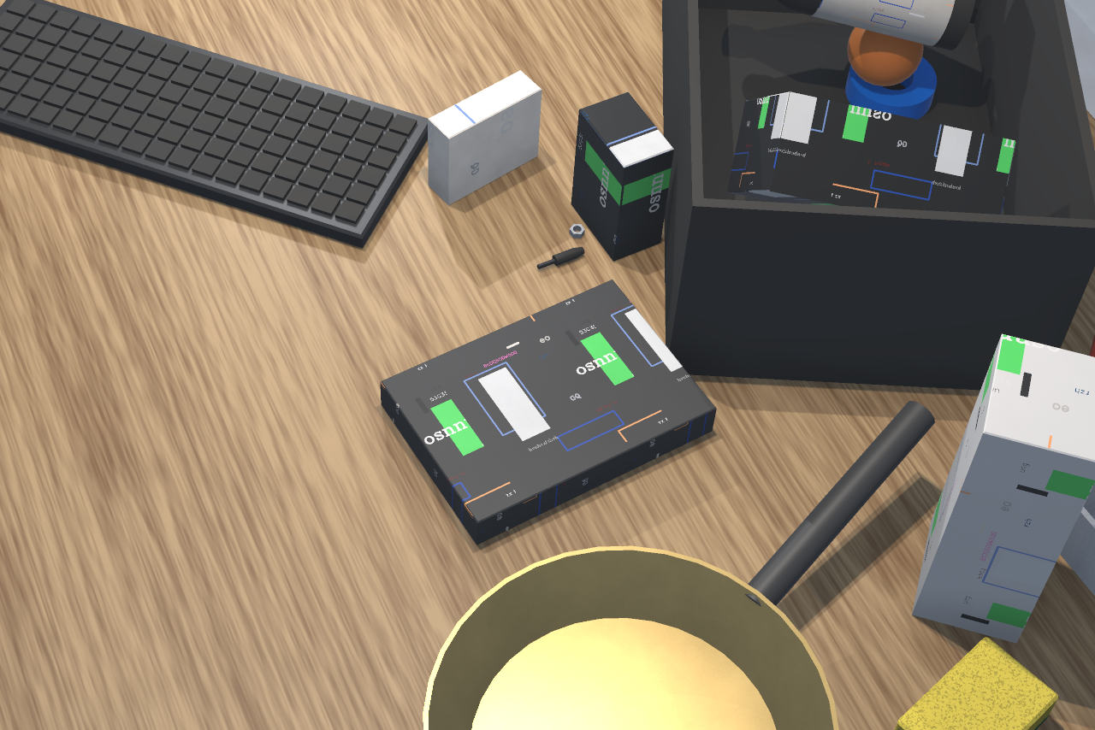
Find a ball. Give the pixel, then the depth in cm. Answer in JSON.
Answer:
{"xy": [883, 57], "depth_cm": 141.7}

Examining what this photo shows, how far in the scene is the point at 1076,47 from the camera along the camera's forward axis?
258.3 centimetres

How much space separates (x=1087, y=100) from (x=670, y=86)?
1.291 metres

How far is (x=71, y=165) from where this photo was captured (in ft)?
4.581

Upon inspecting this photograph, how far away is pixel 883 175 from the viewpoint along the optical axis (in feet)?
4.039

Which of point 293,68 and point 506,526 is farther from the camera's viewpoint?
point 293,68

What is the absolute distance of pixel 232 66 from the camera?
4.742 ft

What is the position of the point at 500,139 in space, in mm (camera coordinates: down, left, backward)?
(-164, 34, -1377)

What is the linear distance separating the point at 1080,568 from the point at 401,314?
486 millimetres

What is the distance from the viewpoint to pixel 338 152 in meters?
1.394

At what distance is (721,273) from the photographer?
3.999 ft

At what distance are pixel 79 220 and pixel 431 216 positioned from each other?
25.3cm

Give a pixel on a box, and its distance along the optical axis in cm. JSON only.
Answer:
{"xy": [865, 158], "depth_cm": 122.8}

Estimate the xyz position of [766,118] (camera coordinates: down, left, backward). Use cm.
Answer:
(-16.3, -14.5, -125.5)

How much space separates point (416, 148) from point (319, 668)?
0.431 meters

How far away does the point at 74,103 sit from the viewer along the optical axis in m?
1.412

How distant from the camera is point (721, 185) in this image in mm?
1410

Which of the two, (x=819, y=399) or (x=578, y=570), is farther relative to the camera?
(x=819, y=399)

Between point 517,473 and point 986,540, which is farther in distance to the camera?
point 517,473
